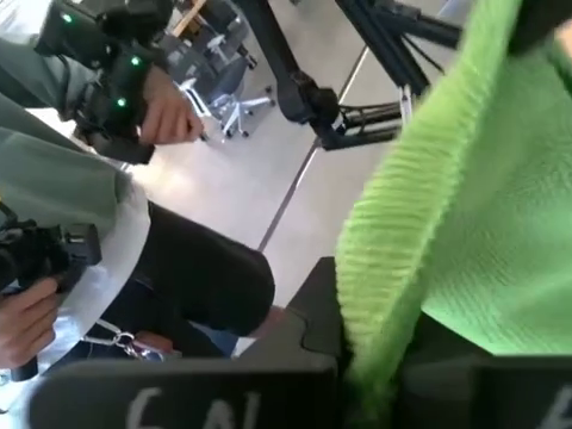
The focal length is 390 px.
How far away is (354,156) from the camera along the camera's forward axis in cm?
236.2

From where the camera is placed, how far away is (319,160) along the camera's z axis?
2.646m

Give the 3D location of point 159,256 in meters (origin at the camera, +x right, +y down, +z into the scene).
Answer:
(-0.274, 0.091, 0.851)

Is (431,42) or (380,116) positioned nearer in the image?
(431,42)

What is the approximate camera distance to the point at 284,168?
2892 mm

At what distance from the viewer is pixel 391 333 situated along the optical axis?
0.214 ft

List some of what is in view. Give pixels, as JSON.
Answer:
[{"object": "grey-green sleeve", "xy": [8, 119]}]

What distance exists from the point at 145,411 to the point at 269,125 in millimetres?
3632

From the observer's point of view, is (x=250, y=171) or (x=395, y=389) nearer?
(x=395, y=389)

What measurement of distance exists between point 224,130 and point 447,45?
3728 millimetres

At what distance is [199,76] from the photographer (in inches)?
145.63

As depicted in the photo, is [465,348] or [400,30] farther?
[400,30]

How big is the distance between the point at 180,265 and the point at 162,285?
58 mm

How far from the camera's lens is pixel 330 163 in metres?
2.526

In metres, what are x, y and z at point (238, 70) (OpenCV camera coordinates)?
(-0.451, -1.388, 3.748)

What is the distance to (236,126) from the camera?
390.8cm

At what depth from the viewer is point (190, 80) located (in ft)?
12.066

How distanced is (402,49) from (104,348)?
740 mm
